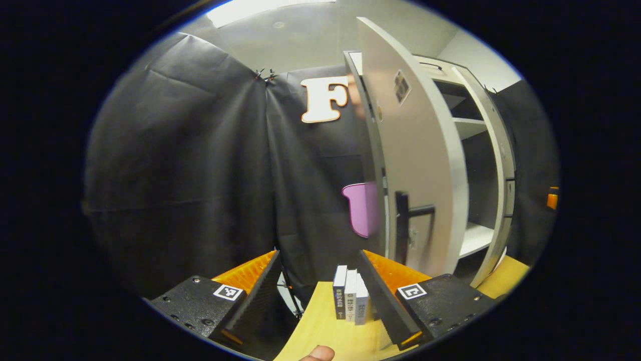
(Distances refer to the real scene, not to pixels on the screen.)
pixel (189, 146) to pixel (320, 159) dist - 50 cm
pixel (189, 146) depth value - 32 cm
estimated 3D distance, pixel (198, 149) to pixel (347, 278) - 66 cm
distance camera to pixel (198, 149) - 35 cm
d(pixel (323, 72), pixel (375, 129)) - 62 cm
pixel (347, 278) z distance from camera - 46 cm
pixel (375, 129) depth estimate - 32 cm
estimated depth of pixel (311, 218) - 68 cm
